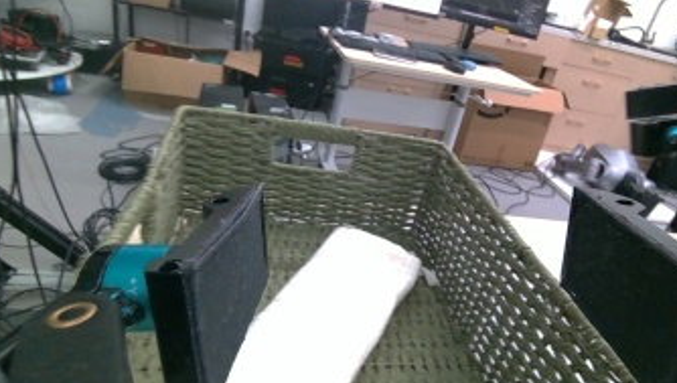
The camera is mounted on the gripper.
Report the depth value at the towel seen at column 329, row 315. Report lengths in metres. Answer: approx. 0.327 metres
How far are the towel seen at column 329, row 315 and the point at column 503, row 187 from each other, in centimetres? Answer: approx. 227.4 centimetres
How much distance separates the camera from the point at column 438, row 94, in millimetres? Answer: approx. 2167 millimetres
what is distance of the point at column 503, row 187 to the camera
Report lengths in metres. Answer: approx. 2.398 metres
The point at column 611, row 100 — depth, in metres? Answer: approx. 2.859 metres
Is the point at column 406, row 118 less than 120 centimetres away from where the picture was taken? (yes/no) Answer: no
